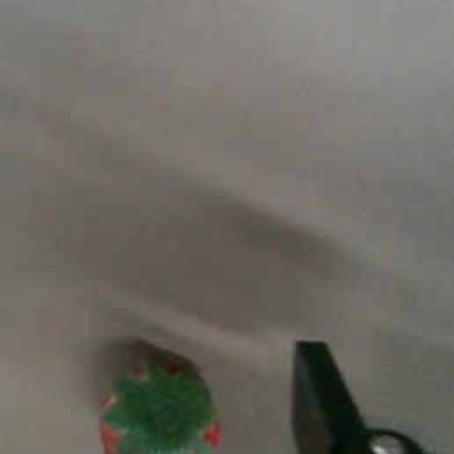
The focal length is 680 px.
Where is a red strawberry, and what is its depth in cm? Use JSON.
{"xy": [159, 424], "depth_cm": 17.0}
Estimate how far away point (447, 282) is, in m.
0.163
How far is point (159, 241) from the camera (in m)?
0.176
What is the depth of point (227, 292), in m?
0.176
